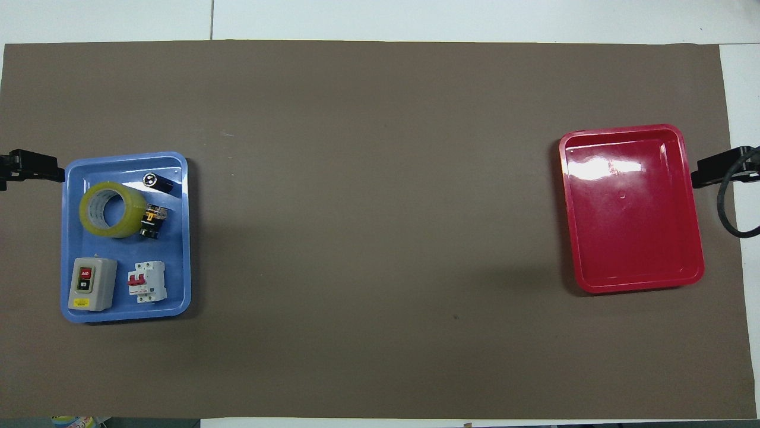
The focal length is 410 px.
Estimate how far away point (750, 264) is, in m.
0.844
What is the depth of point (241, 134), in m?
0.878
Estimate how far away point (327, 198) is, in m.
0.859
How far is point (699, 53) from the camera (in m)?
0.887
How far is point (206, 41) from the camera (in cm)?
89.5
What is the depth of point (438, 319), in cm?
83.8
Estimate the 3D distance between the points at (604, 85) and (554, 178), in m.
0.239
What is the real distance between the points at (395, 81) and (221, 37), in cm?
39.8
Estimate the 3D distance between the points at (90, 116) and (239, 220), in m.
0.402
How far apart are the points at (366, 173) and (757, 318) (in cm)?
85.6
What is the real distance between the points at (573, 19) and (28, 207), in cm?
124.4
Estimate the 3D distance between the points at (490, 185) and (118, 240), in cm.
78.4
